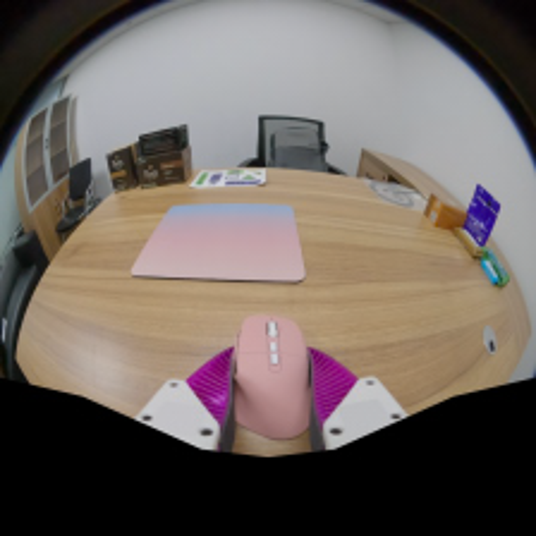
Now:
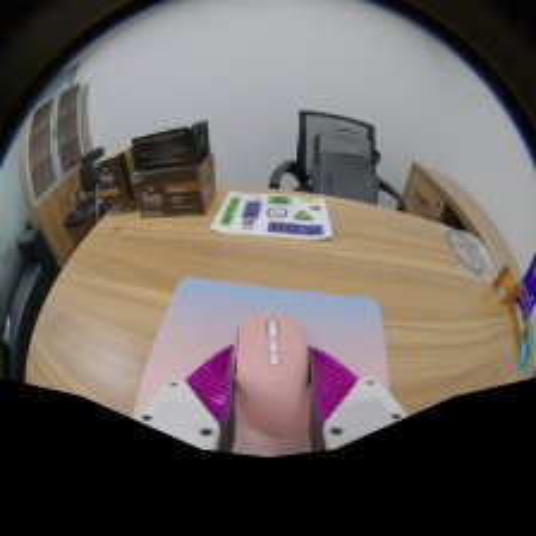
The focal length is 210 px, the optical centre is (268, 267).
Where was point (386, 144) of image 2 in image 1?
[340, 138]
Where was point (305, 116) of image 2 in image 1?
[263, 120]
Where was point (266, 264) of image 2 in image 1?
[223, 197]
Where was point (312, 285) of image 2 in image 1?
[249, 203]
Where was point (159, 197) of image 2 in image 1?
[155, 172]
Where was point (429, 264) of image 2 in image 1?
[344, 195]
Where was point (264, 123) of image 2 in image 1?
[231, 130]
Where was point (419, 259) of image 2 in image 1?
[335, 193]
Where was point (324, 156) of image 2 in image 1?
[278, 151]
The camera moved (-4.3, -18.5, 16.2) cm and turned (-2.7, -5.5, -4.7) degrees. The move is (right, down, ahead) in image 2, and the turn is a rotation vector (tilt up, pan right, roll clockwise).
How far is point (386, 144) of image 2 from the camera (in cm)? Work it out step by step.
Match in image 1: (340, 138)
Lens distortion: too large to triangulate
Depth ~ 114.1 cm
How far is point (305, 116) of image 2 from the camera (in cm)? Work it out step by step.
Match in image 1: (263, 120)
Lens distortion: too large to triangulate
Depth ~ 87.5 cm
